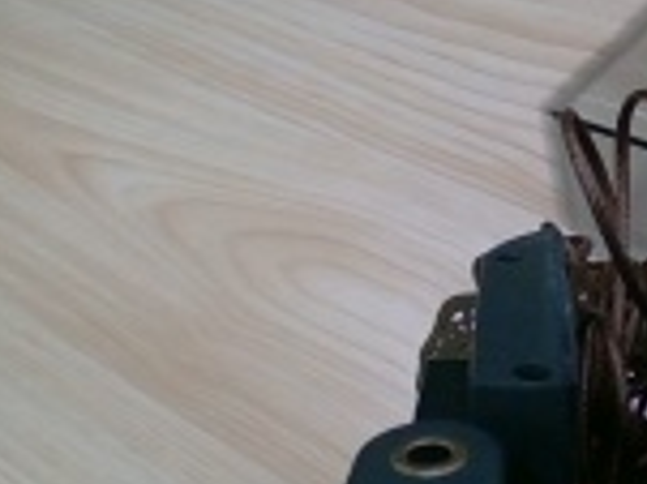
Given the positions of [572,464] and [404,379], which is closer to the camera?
[572,464]

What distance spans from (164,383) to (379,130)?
0.098 metres

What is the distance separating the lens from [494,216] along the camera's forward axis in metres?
0.240

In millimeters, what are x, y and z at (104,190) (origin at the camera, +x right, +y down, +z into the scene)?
(-61, -15, 293)

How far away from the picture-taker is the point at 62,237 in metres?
0.283

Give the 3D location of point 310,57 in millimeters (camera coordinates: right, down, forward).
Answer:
(-3, -61, 318)

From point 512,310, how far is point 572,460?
0.65 inches

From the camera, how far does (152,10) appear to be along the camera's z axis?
0.370 m

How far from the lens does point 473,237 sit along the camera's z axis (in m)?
0.236

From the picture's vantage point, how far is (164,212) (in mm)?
279

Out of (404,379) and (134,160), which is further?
(134,160)

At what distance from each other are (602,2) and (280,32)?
0.363 ft

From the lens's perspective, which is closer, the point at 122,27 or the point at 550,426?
the point at 550,426

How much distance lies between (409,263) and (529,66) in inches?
3.40

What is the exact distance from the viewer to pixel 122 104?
12.86 inches

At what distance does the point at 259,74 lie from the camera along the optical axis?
319mm

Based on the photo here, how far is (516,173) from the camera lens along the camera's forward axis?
249 millimetres

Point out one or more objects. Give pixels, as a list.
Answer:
- tangled necklace (632, 224)
